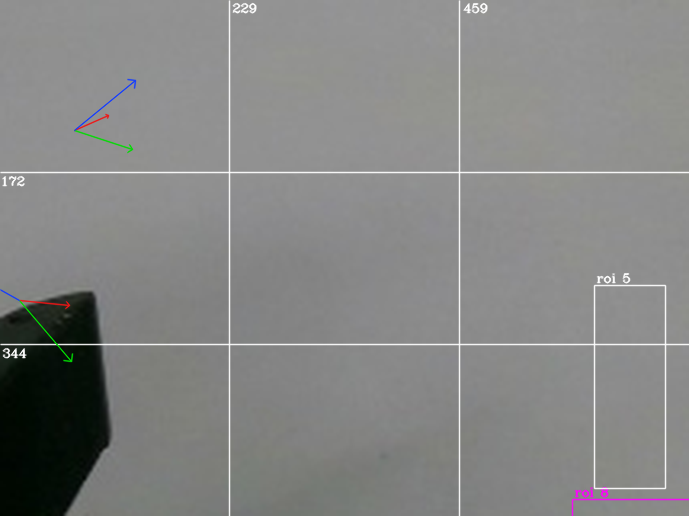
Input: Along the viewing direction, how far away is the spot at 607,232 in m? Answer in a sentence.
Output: It's 0.210m away.
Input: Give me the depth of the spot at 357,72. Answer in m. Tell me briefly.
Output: About 0.250m from the camera.
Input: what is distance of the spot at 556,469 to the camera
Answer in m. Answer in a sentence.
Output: It's 0.153m away.
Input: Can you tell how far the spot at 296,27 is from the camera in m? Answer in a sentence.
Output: The spot at 296,27 sits about 0.264m away.
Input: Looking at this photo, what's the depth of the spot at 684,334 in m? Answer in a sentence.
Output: It's roughly 0.186m from the lens.
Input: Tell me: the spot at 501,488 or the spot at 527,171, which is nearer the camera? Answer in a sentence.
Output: The spot at 501,488 is nearer.
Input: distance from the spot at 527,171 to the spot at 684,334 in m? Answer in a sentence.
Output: It's about 0.070m.
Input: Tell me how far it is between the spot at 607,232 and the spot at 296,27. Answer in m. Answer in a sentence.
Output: They're about 0.136m apart.
